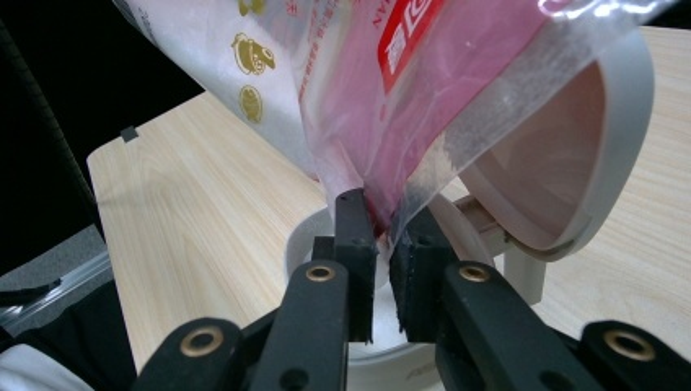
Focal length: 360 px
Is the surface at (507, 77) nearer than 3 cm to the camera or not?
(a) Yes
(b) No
b
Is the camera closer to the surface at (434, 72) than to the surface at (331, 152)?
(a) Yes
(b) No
a
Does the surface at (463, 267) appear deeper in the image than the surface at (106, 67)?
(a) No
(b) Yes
a
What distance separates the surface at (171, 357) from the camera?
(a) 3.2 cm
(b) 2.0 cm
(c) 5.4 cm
c
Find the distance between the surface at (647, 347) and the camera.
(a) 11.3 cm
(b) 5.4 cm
b
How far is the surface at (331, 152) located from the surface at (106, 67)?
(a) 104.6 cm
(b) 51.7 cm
a
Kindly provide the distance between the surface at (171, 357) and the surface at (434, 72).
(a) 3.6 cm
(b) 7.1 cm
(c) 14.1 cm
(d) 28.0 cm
b
